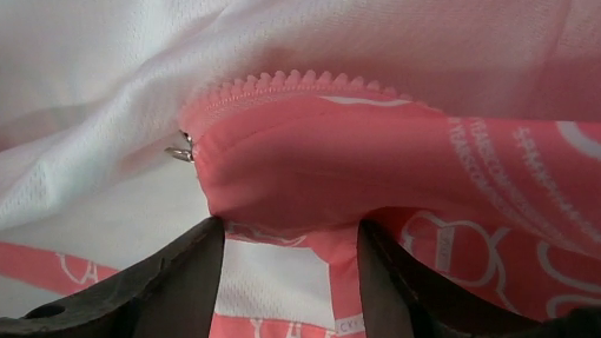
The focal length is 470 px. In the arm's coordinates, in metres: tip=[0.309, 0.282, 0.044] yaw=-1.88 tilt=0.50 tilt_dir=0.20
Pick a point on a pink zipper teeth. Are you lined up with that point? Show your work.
Pink zipper teeth: pixel (239, 94)
Spot straight below the gripper: (288, 231)
Offset right in the picture ≈ -0.011 m
Offset up in the picture ≈ 0.047 m
Picture right, in the arm's axes = (cos(yaw), sin(yaw)) = (cos(-1.88), sin(-1.88)) = (-0.304, -0.953)
Picture up, in the arm's axes = (-sin(yaw), cos(yaw)) = (0.953, -0.304)
Move = offset right × picture right + offset up × picture up = -0.011 × (-0.304, -0.953) + 0.047 × (0.953, -0.304) = (0.048, -0.004) m
Target = tip + move = (0.309, 0.282) + (0.048, -0.004) = (0.357, 0.278) m
Distance to move = √(0.048² + (-0.004)²) = 0.048 m
Lined up (within 0.02 m)? 0.048 ≥ 0.02, so no
